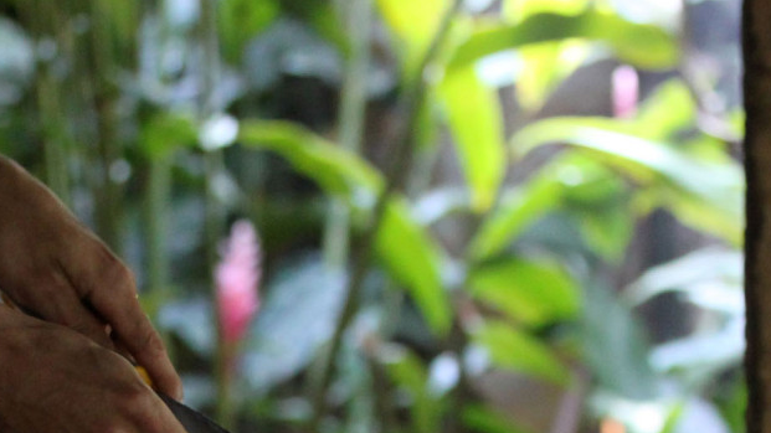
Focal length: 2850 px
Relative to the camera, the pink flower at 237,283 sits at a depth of 3.38 meters.
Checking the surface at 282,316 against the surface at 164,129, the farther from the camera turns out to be the surface at 282,316.
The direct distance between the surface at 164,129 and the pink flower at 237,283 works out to 0.32 meters.
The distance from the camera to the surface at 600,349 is 3.52 meters.
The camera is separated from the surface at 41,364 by 1.82 meters.
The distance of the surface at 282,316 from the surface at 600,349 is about 0.43 meters.
